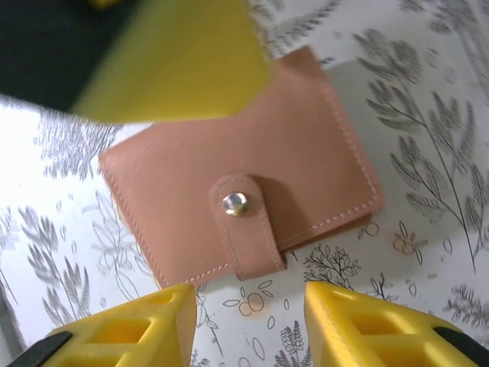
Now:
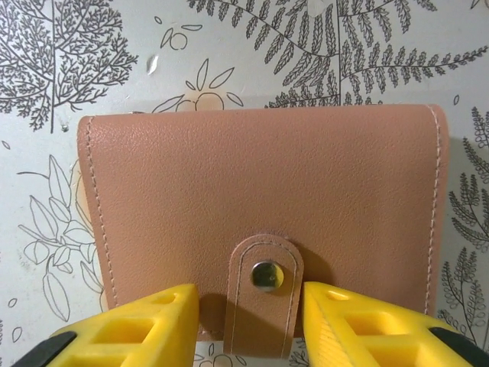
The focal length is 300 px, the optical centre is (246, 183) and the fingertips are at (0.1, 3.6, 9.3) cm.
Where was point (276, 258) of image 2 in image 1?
[236, 188]
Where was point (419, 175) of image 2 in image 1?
[315, 98]
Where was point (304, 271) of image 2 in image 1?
[262, 192]
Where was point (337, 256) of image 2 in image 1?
[280, 174]
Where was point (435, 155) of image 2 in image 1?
[319, 81]
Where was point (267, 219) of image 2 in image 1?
[225, 166]
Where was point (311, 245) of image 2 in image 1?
[258, 173]
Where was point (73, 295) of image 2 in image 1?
[137, 283]
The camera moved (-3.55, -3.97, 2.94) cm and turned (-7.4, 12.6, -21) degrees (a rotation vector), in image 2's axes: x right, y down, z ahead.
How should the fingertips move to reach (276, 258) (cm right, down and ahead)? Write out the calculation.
In image 1: (236, 188)
Lens distortion: small
Without the rotation = (236, 188) rotated by (7.4, -12.6, 21) degrees = (176, 133)
Parallax in y = 133 - 258 = -125 px
Pixels from centre = 133 - 183 = -50 px
Depth = (focal length * move down - pixels from centre * move ahead) / parallax = (300 * (-3.97) - (-50) * 2.94) / (-125) = (-1191 - (-147)) / (-125) = -1044 / (-125) = 8.4 cm
Right of the camera = (x - centre x) * depth / focal length = (276 - 246) * 8.4 / 300 = 0.8 cm
Down from the camera = (y - centre y) * depth / focal length = (258 - 183) * 8.4 / 300 = 2.1 cm
From the fingertips = (right, down, depth) - fingertips = (0.8, 2.1, 8.4) - (0.1, 3.6, 9.3) = (0.7, -1.5, -0.9) cm
If I closed now, would that point be between the fingertips? maybe
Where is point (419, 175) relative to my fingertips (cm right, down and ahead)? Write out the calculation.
In image 1: (315, 98)
Lens distortion: small
Without the rotation = (315, 98) rotated by (7.4, -12.6, 21) degrees = (283, 78)
Parallax in x = 283 - 419 = -136 px
Pixels from centre = 283 - 246 = 37 px
Depth = (focal length * move right - pixels from centre * move ahead) / parallax = (300 * (-3.55) - 37 * 2.94) / (-136) = (-1065 - 108.78) / (-136) = -1173.78 / (-136) = 8.6 cm
Right of the camera = (x - centre x) * depth / focal length = (419 - 246) * 8.6 / 300 = 5.0 cm
Down from the camera = (y - centre y) * depth / focal length = (175 - 183) * 8.6 / 300 = -0.2 cm
From the fingertips = (right, down, depth) - fingertips = (5.0, -0.2, 8.6) - (0.1, 3.6, 9.3) = (4.9, -3.8, -0.7) cm
If I closed now, would that point be between the fingertips? no
